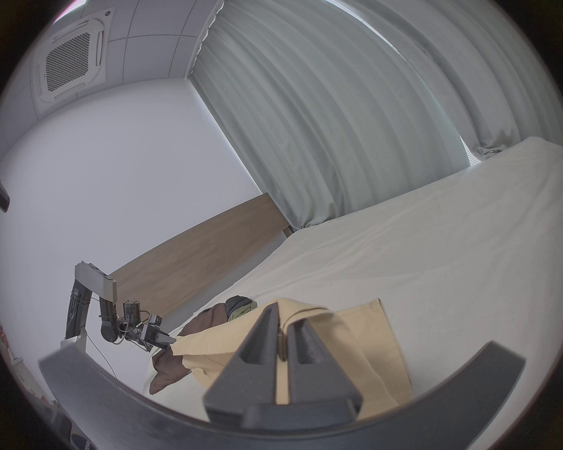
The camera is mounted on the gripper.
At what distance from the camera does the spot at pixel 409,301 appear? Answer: Depth: 21.6 centimeters.
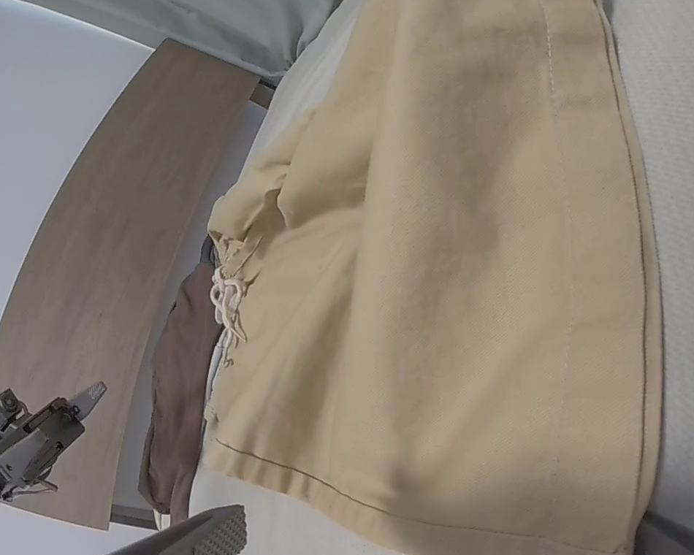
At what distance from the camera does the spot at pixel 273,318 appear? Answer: Depth: 30.7 centimeters.
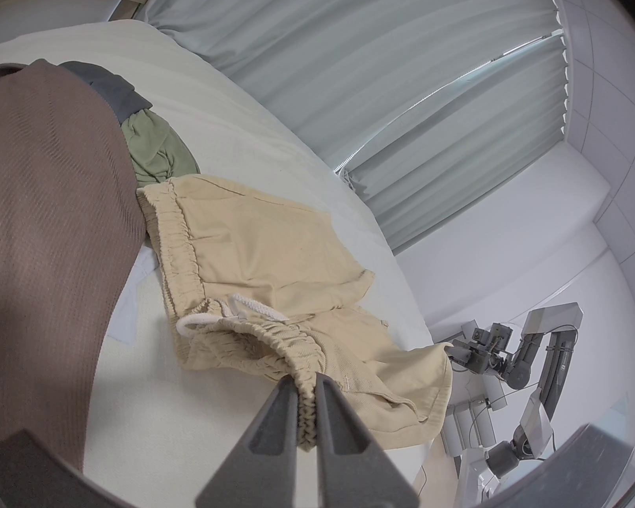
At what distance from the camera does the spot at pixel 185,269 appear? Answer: Depth: 15.1 centimeters.
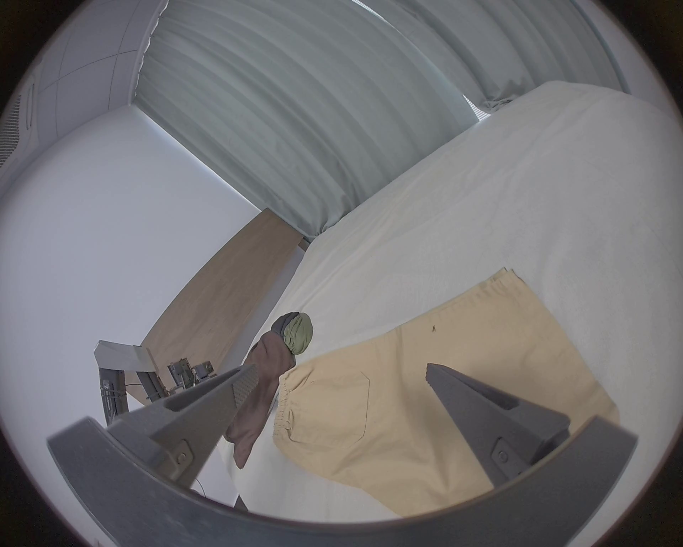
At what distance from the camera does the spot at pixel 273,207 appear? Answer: Depth: 135.4 centimeters.
